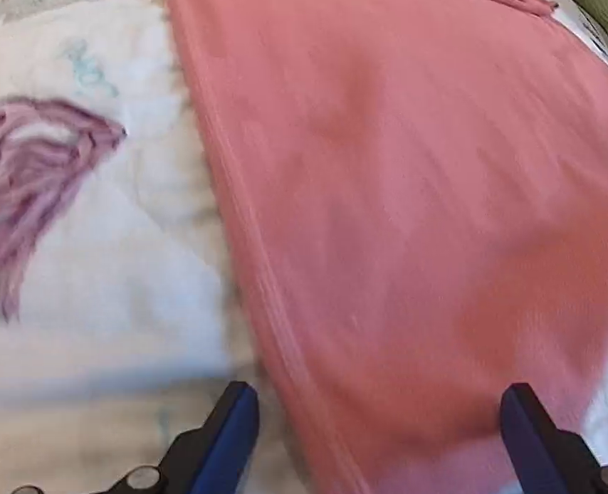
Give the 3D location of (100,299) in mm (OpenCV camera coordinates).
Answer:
(-62, 14, 121)

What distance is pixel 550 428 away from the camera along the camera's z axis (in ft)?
0.265

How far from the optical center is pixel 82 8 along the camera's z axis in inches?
7.98

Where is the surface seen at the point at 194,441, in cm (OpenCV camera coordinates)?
(-2.5, 4.1, 8.6)

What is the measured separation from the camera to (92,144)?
5.94 inches

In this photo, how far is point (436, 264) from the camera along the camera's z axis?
0.145 metres

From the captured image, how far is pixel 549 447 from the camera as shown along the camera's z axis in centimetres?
7.5

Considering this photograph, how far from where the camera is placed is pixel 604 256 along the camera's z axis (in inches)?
6.30

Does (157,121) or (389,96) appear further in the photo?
(389,96)

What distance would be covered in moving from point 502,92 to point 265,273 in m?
0.176

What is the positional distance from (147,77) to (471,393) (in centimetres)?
17.8

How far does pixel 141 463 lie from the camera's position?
3.94 inches

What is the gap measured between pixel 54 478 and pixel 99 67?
0.165m

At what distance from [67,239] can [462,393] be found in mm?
134

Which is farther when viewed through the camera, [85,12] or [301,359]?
[85,12]

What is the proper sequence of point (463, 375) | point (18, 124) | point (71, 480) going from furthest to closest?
point (18, 124) → point (463, 375) → point (71, 480)

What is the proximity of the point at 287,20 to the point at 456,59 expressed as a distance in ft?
0.312

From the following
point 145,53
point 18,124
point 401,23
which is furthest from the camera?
point 401,23

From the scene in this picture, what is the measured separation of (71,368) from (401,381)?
96 millimetres

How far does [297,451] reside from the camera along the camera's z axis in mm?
110

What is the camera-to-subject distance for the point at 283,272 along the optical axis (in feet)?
0.427

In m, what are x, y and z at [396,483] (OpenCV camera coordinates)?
(0.023, 0.064, 0.104)

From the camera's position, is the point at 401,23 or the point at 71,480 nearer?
the point at 71,480
